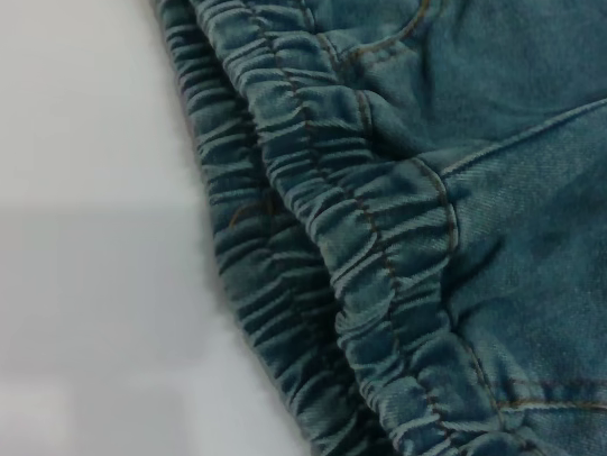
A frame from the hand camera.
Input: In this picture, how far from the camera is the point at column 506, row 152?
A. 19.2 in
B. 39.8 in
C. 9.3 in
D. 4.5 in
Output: C
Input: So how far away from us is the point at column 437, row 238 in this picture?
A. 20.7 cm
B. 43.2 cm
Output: A
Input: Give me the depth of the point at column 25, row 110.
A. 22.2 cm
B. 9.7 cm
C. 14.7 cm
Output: A
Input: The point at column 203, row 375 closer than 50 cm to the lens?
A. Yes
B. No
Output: A
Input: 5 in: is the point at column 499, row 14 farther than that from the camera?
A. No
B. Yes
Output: B
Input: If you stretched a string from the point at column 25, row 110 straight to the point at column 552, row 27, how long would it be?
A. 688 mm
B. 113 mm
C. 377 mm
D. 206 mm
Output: D
